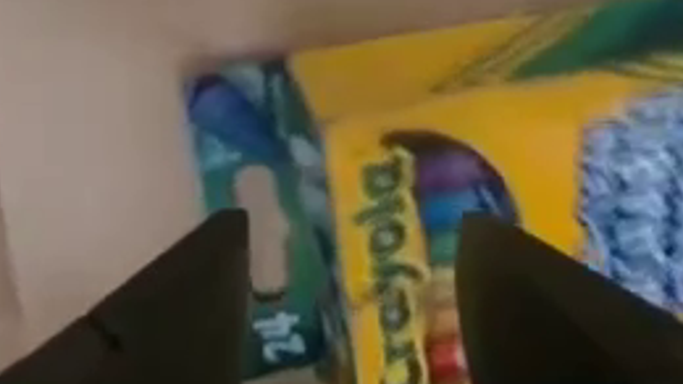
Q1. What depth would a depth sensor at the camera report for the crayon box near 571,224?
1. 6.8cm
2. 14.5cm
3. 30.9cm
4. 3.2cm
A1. 2

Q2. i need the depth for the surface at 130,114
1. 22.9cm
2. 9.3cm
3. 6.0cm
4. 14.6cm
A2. 4

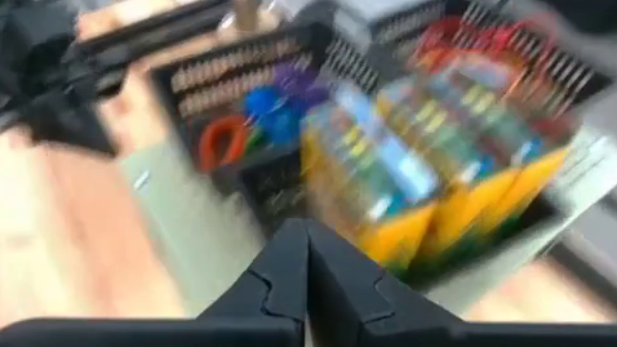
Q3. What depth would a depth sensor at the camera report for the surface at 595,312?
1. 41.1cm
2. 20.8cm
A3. 1

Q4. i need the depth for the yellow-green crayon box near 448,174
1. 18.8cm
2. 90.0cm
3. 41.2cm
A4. 1

